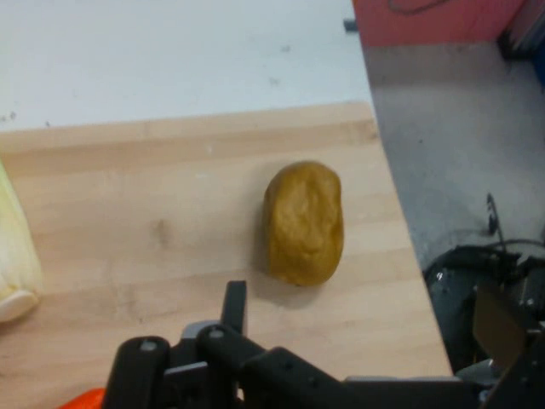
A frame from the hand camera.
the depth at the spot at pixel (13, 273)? 32.6 cm
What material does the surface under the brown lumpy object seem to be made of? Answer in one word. Wood
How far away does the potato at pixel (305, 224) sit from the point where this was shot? 35.2 cm
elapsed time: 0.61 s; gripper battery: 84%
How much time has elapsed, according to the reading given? The elapsed time is 0.61 s.
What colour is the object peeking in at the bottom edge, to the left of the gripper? Bright orange-red
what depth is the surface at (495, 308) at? 15.6 cm
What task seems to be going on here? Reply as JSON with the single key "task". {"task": "a gripper seems to be reaching over a wooden board with food-like items on it, perhaps to pick one up"}
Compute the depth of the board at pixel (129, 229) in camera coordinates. 38.6 cm
